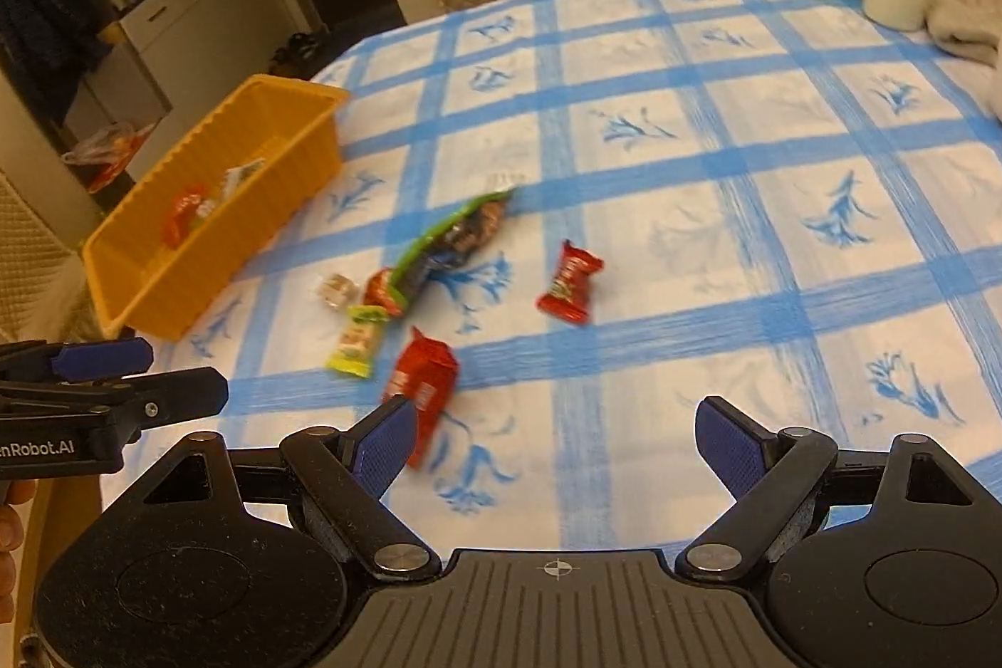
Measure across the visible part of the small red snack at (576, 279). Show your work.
Real size ≈ 3.8 cm
Edges: (559, 318), (589, 253)
Apparent size = sqrt((589 - 559)^2 + (318 - 253)^2) = 72 px
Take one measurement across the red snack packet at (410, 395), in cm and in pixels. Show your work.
Real size ≈ 3.0 cm
Edges: (387, 385), (442, 409)
Apparent size = sqrt((442 - 387)^2 + (409 - 385)^2) = 60 px
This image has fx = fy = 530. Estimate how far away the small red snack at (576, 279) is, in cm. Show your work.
Depth = focal length * real size / apparent size = 530 * 3.8 / 72 = 28.0 cm
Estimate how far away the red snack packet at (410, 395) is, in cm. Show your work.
Depth = focal length * real size / apparent size = 530 * 3.0 / 60 = 26.5 cm
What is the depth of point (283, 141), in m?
0.50
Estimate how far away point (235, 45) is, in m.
2.17
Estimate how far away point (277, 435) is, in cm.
28.0
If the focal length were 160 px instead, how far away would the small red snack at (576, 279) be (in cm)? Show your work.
Depth = focal length * real size / apparent size = 160 * 3.8 / 72 = 8.4 cm
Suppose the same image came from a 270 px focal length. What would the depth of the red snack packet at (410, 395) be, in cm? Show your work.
Depth = focal length * real size / apparent size = 270 * 3.0 / 60 = 13.5 cm
